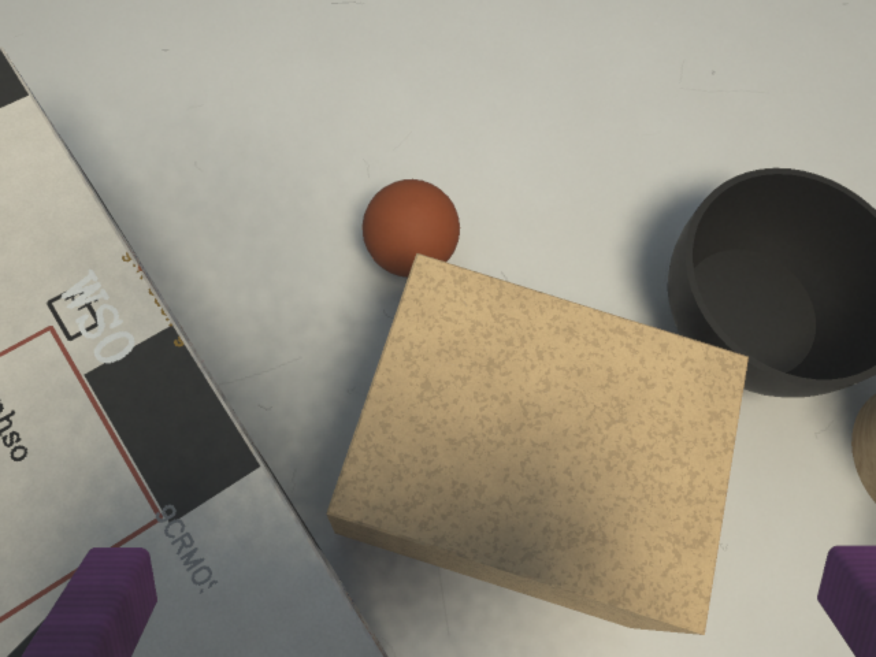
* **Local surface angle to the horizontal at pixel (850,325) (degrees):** 65
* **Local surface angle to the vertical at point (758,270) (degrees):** 90
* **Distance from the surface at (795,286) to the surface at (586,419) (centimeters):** 15.2
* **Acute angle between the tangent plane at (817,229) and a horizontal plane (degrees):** 74
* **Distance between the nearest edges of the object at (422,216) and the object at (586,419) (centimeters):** 1.3
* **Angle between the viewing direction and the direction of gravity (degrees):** 21
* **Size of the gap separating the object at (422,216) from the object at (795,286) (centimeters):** 8.5
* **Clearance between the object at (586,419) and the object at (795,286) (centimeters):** 0.9
